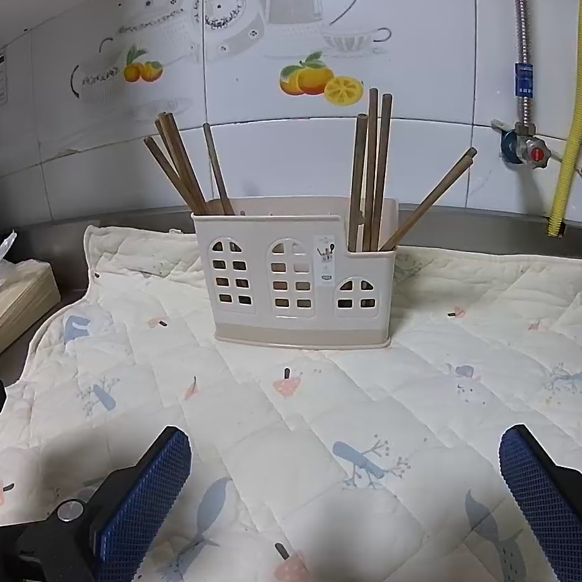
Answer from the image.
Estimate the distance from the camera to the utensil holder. About 360 millimeters
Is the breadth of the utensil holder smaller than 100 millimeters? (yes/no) No
